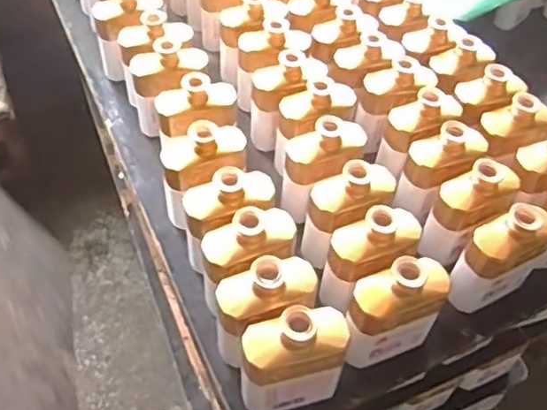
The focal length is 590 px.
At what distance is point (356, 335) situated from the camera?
2.392 ft

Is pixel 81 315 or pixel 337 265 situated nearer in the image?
pixel 337 265

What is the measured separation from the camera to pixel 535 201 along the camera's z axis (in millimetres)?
853

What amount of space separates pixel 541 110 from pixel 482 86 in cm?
9.3

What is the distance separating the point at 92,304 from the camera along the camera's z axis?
62.49 inches

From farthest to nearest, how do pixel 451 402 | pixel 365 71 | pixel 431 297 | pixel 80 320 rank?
pixel 80 320
pixel 451 402
pixel 365 71
pixel 431 297

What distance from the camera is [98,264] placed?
1.660 m

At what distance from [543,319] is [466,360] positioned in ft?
0.511

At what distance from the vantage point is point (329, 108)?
0.877 m

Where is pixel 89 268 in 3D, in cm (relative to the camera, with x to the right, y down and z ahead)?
(-50.5, 17.1, 164.7)

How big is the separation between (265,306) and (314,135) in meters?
0.263

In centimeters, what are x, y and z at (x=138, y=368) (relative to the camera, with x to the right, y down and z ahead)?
(-33.0, 39.7, 148.6)

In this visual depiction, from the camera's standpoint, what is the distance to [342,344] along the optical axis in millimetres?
650

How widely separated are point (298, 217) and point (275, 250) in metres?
0.167

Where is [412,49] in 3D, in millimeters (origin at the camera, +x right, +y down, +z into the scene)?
(237, -265, 989)

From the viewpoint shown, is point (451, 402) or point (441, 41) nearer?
point (441, 41)

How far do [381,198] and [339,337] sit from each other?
0.215 metres

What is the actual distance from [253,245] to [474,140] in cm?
36.9

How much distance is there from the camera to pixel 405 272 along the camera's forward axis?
0.678m

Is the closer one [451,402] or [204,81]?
[204,81]

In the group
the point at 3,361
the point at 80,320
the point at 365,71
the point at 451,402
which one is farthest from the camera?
the point at 80,320

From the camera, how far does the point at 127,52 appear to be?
3.029ft

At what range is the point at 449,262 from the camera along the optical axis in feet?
2.772
